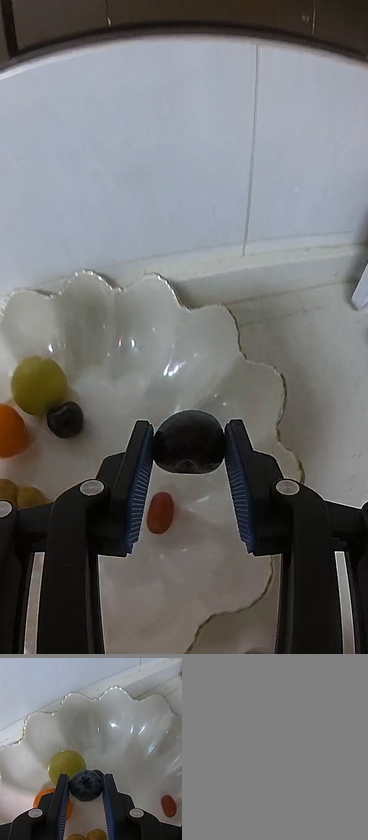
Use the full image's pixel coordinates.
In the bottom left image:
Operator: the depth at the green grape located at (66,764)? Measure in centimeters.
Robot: 21.3 centimeters from the camera.
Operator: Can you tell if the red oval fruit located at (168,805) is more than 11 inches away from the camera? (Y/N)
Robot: N
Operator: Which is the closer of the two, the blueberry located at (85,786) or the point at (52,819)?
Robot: Looks like the point at (52,819).
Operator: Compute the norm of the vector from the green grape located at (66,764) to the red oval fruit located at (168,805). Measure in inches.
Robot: I get 5.4 inches.
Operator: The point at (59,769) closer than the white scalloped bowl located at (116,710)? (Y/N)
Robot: Y
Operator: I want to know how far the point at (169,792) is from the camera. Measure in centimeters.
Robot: I'd estimate 22.4 centimeters.
